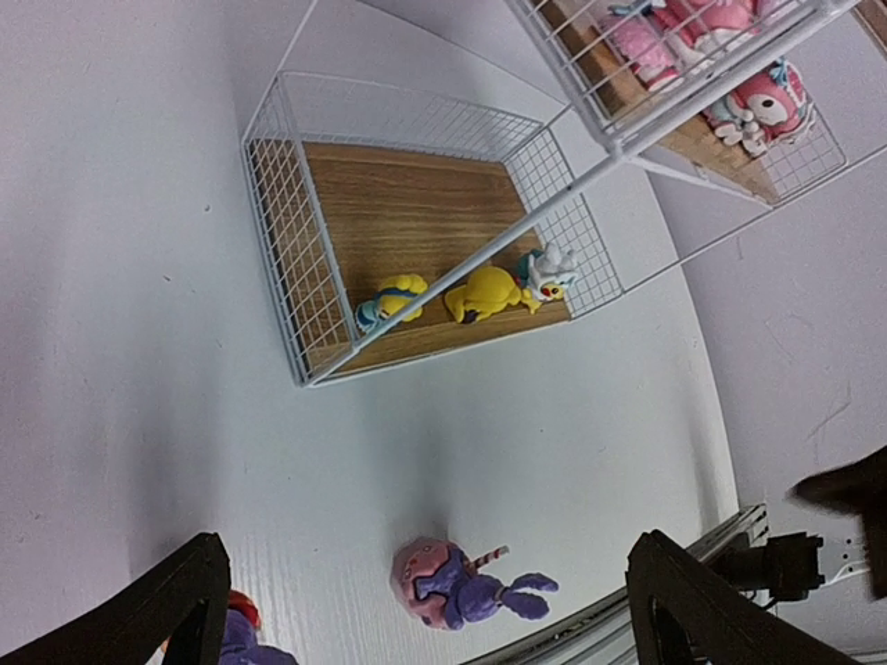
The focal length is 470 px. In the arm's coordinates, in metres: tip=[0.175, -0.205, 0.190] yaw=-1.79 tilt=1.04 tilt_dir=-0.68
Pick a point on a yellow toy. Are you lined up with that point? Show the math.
Yellow toy: pixel (491, 290)
Where the gripper would land if lowered straight down: (225, 532)
Offset right in the picture ≈ 0.150 m
Offset up in the picture ≈ 0.177 m
Picture right, in the arm's axes = (cos(yaw), sin(yaw)) = (cos(-1.79), sin(-1.79)) = (-0.217, -0.976)
Picture up, in the arm's axes = (-sin(yaw), cos(yaw)) = (0.976, -0.217)
Move = offset right * picture right + offset up * picture up = 0.150 * (-0.217, -0.976) + 0.177 * (0.976, -0.217) = (0.140, -0.185) m
Goal = tip + move = (0.175, -0.205) + (0.140, -0.185) = (0.315, -0.390) m
Length of the move = sqrt(0.140^2 + (-0.185)^2) = 0.232 m
Lined up (within 0.02 m)? 0.232 >= 0.02, so no
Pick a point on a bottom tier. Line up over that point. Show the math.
Bottom tier: pixel (405, 211)
Where the gripper would land if lowered straight down: (225, 532)
Offset right in the picture ≈ 0.104 m
Offset up in the picture ≈ 0.260 m
Picture right, in the arm's axes = (cos(yaw), sin(yaw)) = (cos(-1.79), sin(-1.79)) = (-0.217, -0.976)
Picture up, in the arm's axes = (-sin(yaw), cos(yaw)) = (0.976, -0.217)
Move = offset right * picture right + offset up * picture up = 0.104 * (-0.217, -0.976) + 0.260 * (0.976, -0.217) = (0.231, -0.158) m
Goal = tip + move = (0.175, -0.205) + (0.231, -0.158) = (0.406, -0.363) m
Length of the move = sqrt(0.231^2 + (-0.158)^2) = 0.280 m
Already lined up (within 0.02 m)? 0.280 >= 0.02, so no
